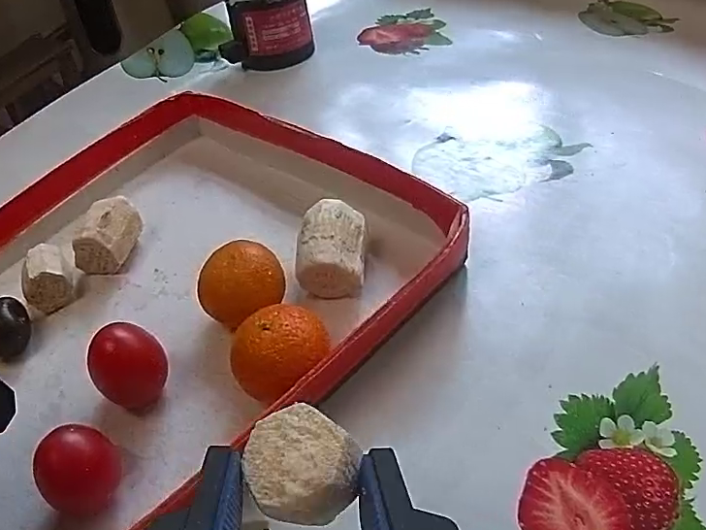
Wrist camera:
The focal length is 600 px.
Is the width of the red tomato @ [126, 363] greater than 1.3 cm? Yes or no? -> yes
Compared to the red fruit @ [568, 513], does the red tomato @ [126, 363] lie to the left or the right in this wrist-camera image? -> left
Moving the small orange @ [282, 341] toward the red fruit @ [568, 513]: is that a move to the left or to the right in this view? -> right
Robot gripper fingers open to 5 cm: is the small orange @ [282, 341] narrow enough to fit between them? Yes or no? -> yes
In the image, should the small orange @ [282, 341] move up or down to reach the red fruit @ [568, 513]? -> down
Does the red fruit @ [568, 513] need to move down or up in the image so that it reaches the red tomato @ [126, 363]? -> up
